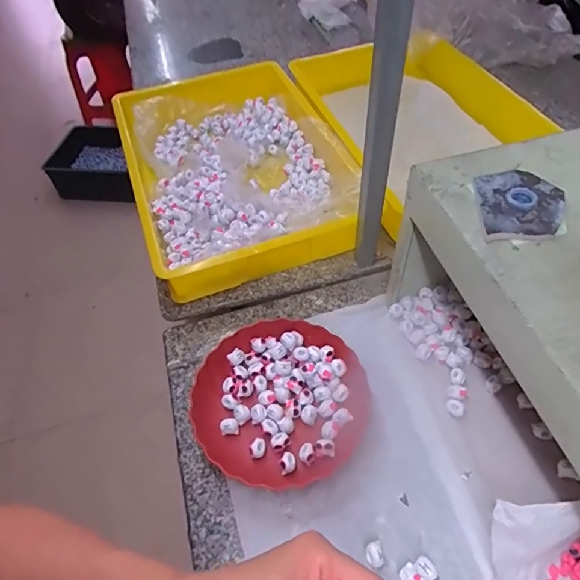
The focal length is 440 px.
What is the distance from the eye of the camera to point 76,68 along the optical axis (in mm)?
2409

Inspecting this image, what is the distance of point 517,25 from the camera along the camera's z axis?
3.987ft

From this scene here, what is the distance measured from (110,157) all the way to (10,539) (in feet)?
8.551

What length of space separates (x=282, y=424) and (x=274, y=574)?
38.2cm

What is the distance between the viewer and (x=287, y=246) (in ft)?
2.466

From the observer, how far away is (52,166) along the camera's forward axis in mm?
2325

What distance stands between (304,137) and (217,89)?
0.928 feet

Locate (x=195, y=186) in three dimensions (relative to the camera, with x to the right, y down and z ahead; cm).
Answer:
(-18.7, -20.4, 86.7)

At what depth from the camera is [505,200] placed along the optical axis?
0.469 metres

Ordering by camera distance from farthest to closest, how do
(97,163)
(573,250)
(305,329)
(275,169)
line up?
1. (97,163)
2. (275,169)
3. (305,329)
4. (573,250)

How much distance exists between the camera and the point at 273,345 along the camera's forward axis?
0.686 meters

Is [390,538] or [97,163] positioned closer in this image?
[390,538]

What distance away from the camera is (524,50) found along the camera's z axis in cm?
119.4

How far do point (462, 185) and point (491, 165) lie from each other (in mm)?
54

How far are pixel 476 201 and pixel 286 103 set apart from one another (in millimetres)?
724

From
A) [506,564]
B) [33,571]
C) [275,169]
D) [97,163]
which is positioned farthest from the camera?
[97,163]

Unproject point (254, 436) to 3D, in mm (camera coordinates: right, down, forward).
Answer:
(-51, 209, 624)

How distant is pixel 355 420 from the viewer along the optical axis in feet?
2.038

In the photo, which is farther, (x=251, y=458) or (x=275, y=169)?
(x=275, y=169)

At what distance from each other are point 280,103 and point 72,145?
1.887 meters

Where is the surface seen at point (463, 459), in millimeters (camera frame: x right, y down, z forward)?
(229, 224, 578)

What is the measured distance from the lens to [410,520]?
554 millimetres

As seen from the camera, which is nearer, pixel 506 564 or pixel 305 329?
pixel 506 564
